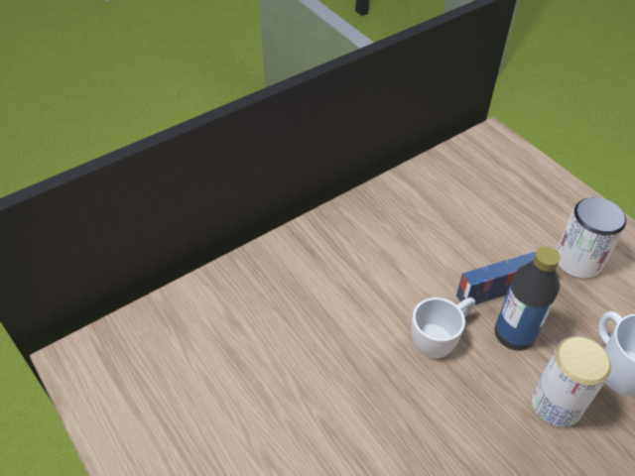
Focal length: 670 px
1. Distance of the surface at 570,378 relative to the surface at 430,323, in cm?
23 centimetres
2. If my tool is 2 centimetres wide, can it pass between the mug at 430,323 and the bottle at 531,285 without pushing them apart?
Yes
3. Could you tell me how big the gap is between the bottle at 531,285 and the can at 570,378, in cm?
5 centimetres
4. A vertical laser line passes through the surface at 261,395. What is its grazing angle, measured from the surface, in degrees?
90 degrees
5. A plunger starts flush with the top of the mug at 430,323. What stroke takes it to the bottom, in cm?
6 centimetres
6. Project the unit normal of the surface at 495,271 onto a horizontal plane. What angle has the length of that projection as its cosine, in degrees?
89 degrees
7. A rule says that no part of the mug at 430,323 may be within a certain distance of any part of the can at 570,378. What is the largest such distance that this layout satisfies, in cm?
11 centimetres
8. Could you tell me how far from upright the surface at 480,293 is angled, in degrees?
0 degrees
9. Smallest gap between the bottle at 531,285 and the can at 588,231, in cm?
12 centimetres
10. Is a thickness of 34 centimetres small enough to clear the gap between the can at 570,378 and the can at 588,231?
No
